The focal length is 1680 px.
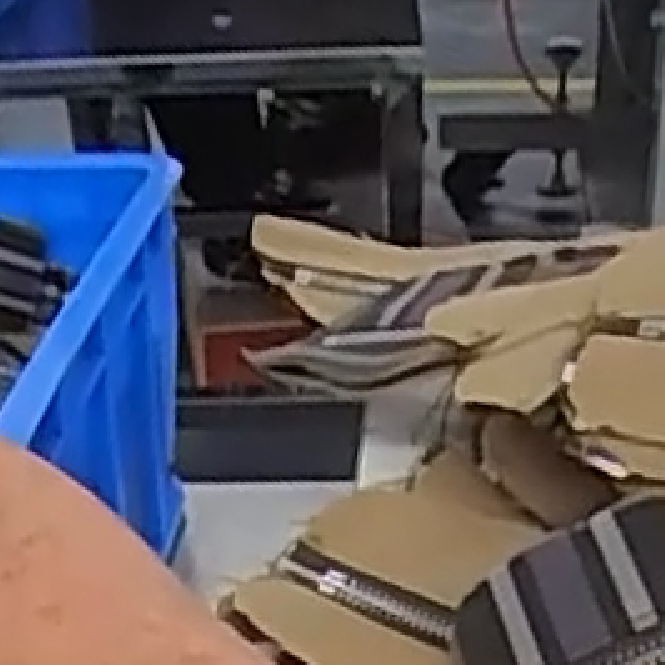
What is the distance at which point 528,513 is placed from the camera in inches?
16.03

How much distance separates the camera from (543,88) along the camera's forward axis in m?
2.611

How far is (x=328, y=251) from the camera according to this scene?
0.565 meters

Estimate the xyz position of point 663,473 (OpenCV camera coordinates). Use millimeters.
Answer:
(70, 30, 363)

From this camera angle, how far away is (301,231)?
0.566m

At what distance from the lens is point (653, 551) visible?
0.359 meters

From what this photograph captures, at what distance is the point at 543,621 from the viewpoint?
0.360 meters

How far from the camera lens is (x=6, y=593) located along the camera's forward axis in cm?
27.3

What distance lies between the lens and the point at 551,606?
0.361 m

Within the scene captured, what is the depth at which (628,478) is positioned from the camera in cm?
36.5
